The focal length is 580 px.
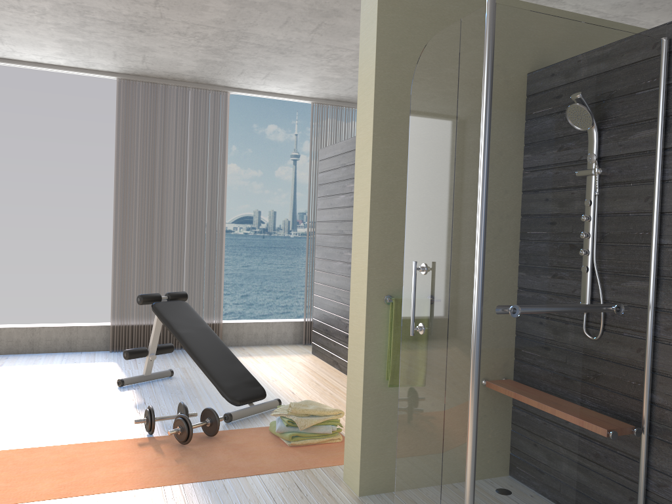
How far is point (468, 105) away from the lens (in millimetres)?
2070

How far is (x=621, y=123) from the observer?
220 centimetres

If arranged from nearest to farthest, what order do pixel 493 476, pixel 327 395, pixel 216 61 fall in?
pixel 493 476 → pixel 327 395 → pixel 216 61

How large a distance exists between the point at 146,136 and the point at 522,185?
4.71 m

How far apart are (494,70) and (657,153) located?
2.65ft

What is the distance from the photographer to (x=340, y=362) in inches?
212

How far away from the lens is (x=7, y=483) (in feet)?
9.19

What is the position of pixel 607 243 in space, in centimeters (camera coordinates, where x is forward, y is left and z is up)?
(220, -103, 3)

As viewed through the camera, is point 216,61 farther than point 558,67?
Yes

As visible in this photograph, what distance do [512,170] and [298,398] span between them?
2.93 m

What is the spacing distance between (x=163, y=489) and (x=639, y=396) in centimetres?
217

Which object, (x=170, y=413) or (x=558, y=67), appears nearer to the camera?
(x=558, y=67)

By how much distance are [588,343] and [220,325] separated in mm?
4607

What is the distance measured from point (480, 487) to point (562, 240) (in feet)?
3.03

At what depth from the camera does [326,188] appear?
5.83 m

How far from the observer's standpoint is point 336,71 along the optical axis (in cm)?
536

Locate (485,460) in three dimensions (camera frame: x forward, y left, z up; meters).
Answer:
(2.04, -0.53, -0.73)

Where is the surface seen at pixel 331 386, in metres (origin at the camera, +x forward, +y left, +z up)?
(4.84, 0.04, -1.12)

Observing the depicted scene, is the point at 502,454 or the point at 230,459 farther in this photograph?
the point at 230,459

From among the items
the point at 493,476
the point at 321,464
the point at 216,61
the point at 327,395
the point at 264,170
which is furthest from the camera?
the point at 264,170

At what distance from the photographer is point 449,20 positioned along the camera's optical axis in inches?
113

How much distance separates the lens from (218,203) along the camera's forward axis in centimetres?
616

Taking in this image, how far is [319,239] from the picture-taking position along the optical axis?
235 inches
